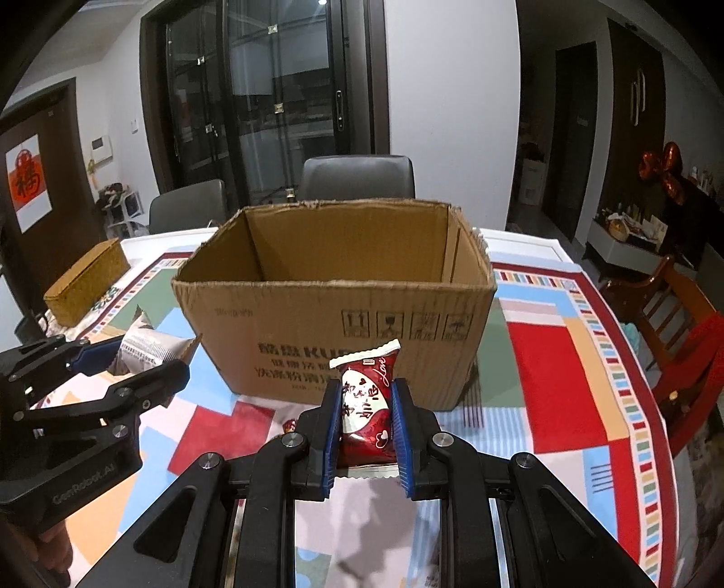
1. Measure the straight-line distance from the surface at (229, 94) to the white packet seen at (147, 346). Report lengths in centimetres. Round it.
Around 169 centimeters
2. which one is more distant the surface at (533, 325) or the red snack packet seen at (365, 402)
The surface at (533, 325)
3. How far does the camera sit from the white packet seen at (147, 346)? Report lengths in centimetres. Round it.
Around 12 centimeters
